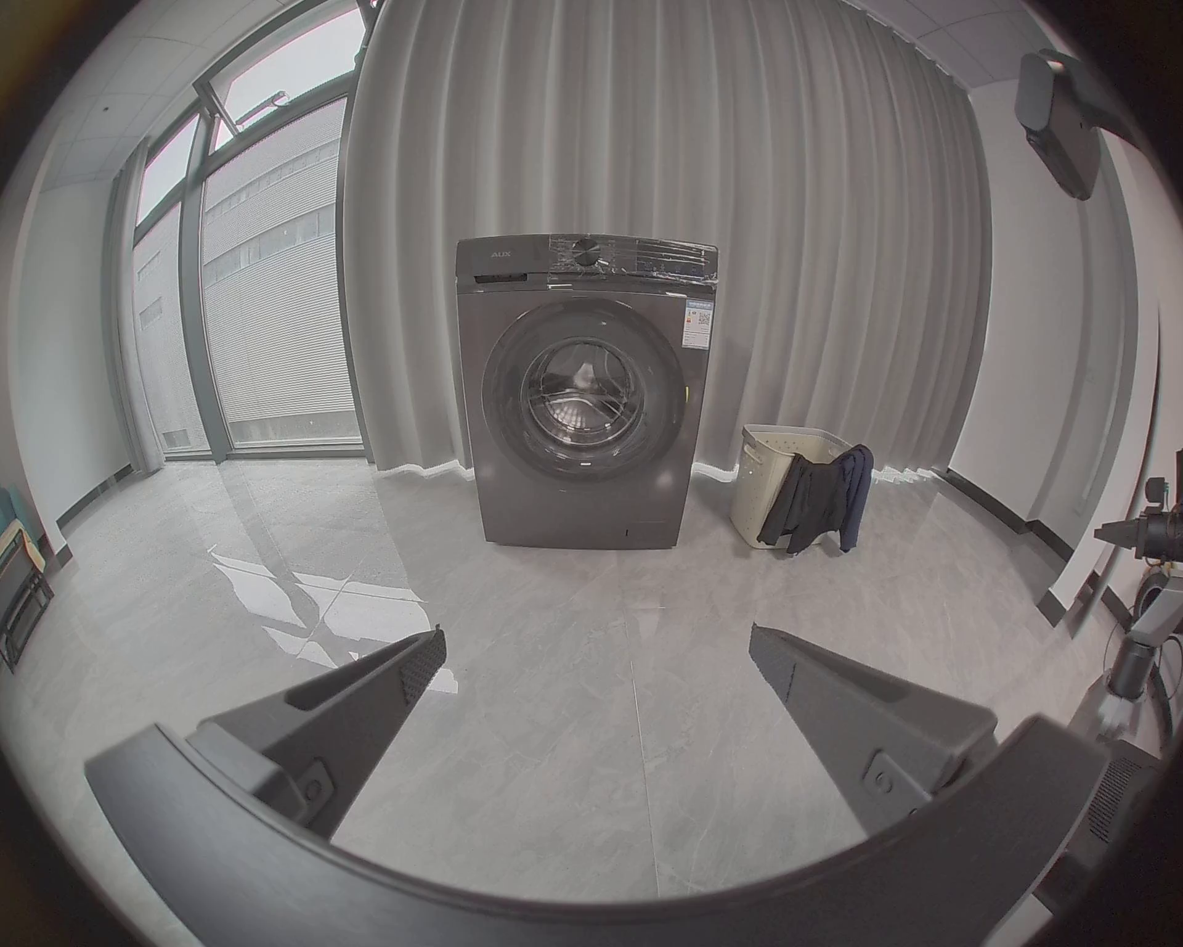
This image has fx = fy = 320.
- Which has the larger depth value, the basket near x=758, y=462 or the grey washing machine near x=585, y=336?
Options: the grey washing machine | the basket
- the basket
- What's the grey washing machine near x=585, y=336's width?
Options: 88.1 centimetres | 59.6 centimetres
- 59.6 centimetres
